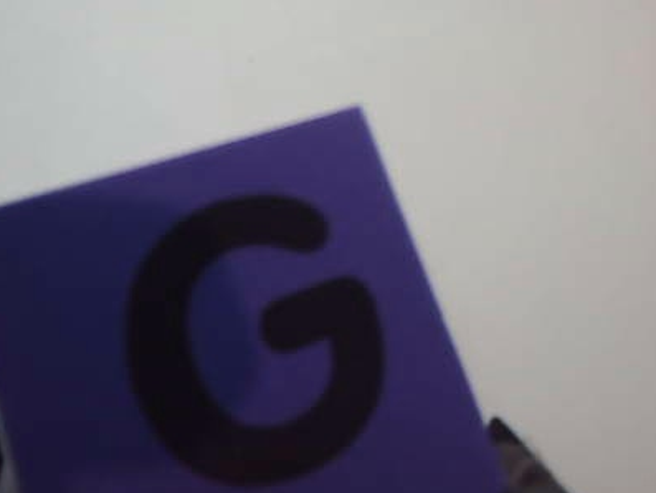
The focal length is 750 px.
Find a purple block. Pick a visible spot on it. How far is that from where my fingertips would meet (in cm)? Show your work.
Where the fingertips would meet: pixel (238, 445), depth ≈ 9.5 cm
Purple block: pixel (222, 356), depth ≈ 8.2 cm
Ahead = object depth - fingertip depth = 8.2 - 9.5 = -1.3 cm
Right of the fingertips ≈ -0.1 cm
Down from the fingertips ≈ -1.5 cm
Distance = √(ahead² + right² + down²) = √((-1.3)² + (-0.1)² + (-1.5)²) = 2.0 cm
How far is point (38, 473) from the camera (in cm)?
7.5
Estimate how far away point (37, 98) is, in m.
0.139
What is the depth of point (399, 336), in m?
0.089
